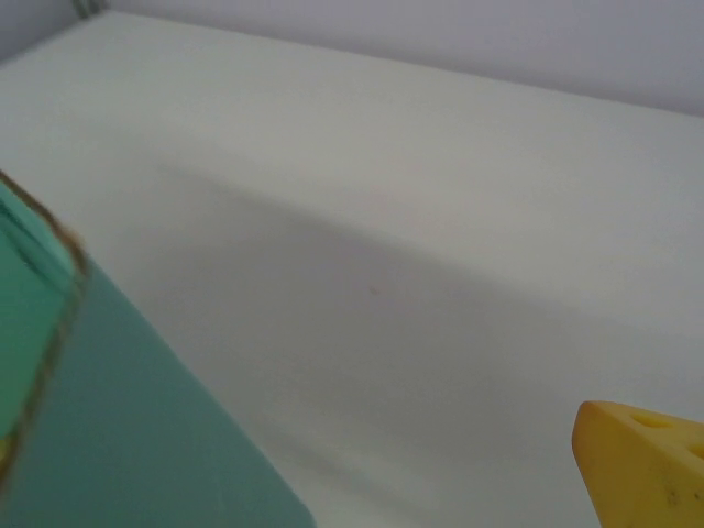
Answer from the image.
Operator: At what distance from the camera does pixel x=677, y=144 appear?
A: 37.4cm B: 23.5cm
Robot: A
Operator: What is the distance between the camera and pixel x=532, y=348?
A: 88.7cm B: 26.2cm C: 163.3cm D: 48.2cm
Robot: B
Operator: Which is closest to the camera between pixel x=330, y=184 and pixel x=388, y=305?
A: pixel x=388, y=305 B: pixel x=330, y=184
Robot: A
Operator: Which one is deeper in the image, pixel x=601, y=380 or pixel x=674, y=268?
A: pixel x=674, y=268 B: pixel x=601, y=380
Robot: A
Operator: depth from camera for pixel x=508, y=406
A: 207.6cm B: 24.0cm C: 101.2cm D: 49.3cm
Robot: B
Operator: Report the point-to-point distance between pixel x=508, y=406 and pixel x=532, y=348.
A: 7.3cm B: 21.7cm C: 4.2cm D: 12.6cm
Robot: C
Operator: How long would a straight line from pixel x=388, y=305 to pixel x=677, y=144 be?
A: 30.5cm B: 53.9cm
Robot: A
